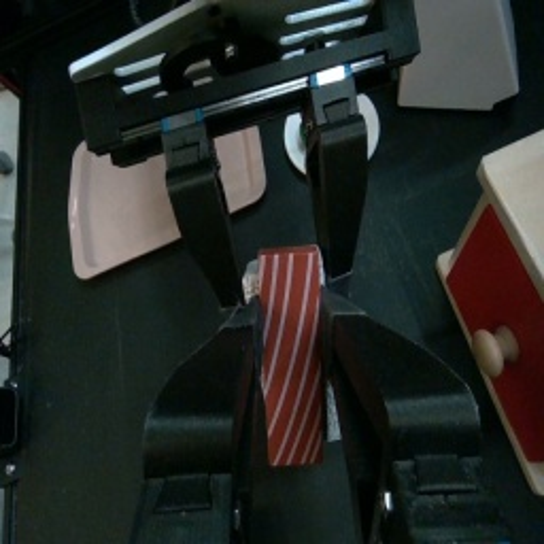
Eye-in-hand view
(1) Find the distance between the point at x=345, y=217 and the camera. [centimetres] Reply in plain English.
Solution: The point at x=345, y=217 is at a depth of 14.0 centimetres.
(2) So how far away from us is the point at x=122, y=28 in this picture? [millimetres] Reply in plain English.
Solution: From the viewpoint of this photo, the point at x=122, y=28 is 493 millimetres away.
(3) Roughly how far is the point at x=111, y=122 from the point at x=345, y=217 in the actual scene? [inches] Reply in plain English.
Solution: From the point at x=111, y=122 to the point at x=345, y=217 it is 3.7 inches.
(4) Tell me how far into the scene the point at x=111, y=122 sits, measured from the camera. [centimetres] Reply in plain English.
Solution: The point at x=111, y=122 appears at a camera distance of 11.9 centimetres.
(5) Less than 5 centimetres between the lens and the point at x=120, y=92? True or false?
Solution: False.
